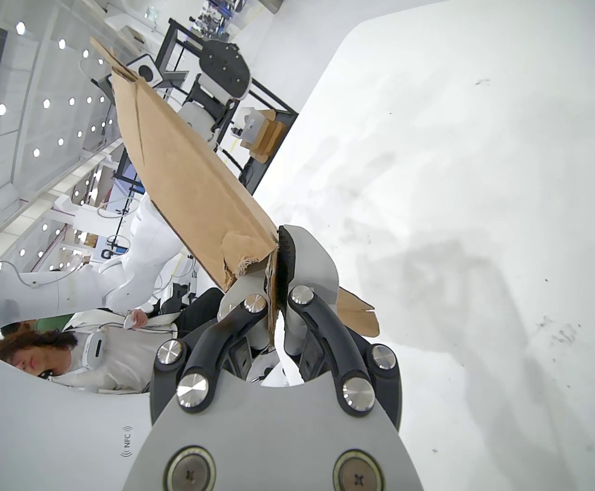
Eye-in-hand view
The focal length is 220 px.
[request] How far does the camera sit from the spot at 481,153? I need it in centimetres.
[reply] 21.8 centimetres
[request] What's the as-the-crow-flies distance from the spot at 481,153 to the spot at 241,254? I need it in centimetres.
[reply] 26.9 centimetres
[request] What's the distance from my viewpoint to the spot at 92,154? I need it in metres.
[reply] 4.524 metres
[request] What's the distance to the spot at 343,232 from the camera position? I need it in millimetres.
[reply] 341 millimetres
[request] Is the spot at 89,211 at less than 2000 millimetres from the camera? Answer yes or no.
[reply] no
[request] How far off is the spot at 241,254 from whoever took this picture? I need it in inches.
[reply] 4.2 inches
